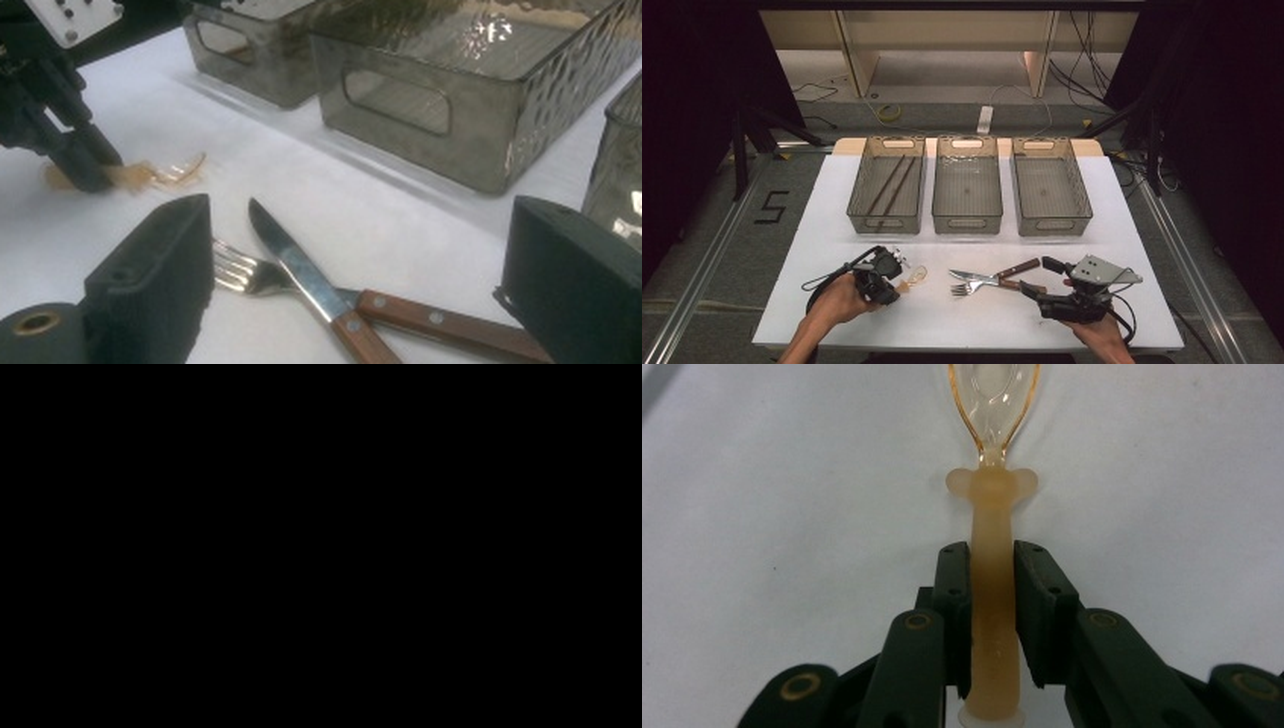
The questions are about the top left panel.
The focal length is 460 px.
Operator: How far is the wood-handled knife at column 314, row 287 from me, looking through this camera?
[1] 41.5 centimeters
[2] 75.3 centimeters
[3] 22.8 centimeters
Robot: 3
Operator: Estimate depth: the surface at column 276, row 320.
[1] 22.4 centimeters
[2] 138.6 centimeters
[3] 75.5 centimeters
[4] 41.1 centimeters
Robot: 1
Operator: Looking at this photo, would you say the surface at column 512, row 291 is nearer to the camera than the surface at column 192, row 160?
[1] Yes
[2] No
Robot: 1
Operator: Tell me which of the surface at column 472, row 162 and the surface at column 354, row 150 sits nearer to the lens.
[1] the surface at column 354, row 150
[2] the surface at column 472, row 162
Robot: 2
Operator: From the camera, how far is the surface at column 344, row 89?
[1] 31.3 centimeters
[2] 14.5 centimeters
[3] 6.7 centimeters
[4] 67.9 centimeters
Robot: 1
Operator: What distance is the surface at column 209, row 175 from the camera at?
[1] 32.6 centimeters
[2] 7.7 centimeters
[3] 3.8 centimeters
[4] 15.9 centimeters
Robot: 1
